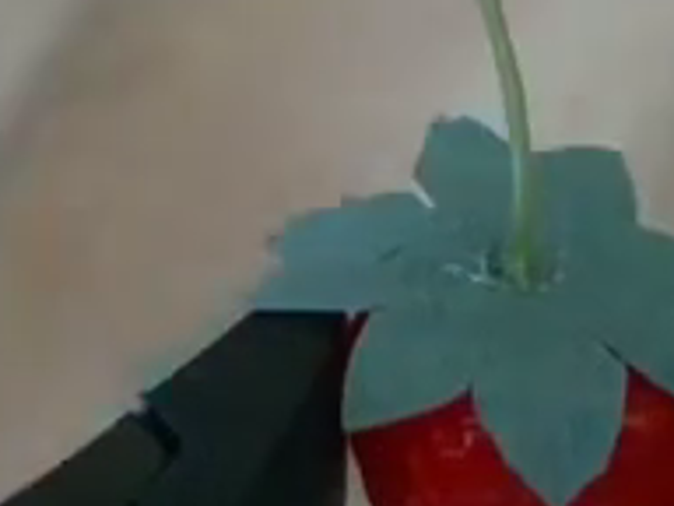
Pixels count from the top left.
From this vantage point, how far off is the surface at column 570, row 370? Report lengths in cm. Just the number.
Answer: 8.5
Report the depth value at the surface at column 173, row 121. Report lengths in cm. Just the number.
Answer: 18.9
I'm trying to tell which is farther from the camera, the surface at column 461, row 367 or the surface at column 672, row 33.
Answer: surface at column 672, row 33
Give me the direct distance from the surface at column 173, row 121 to the surface at column 672, row 33. Report lengths in cm. Just the number.
Answer: 9.0
Range to the surface at column 219, row 423? Report lengths in cm. Just the number.
Answer: 7.6
Order the surface at column 107, row 339 and the surface at column 563, row 318 by distance to the camera: which is closest?
Answer: surface at column 563, row 318
